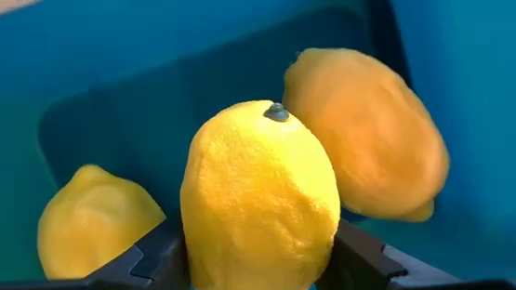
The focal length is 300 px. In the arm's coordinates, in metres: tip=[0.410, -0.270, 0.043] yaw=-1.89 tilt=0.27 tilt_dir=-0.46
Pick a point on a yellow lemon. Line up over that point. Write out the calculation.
Yellow lemon: at (260, 200)
Spot straight below the gripper: (257, 219)
Offset right in the picture ≈ -0.003 m
Offset up in the picture ≈ 0.013 m
Picture right, in the arm's axes = (cos(yaw), sin(yaw)) = (cos(-1.89), sin(-1.89)) = (-0.314, -0.949)
Picture up, in the arm's axes = (-sin(yaw), cos(yaw)) = (0.949, -0.314)
Move = offset right × picture right + offset up × picture up = -0.003 × (-0.314, -0.949) + 0.013 × (0.949, -0.314) = (0.013, -0.001) m
New position = tip + move = (0.410, -0.270) + (0.013, -0.001) = (0.423, -0.271) m
Length of the move = √(0.013² + (-0.001)²) = 0.013 m
Lined up already (within 0.02 m)? 0.013 < 0.02, so yes
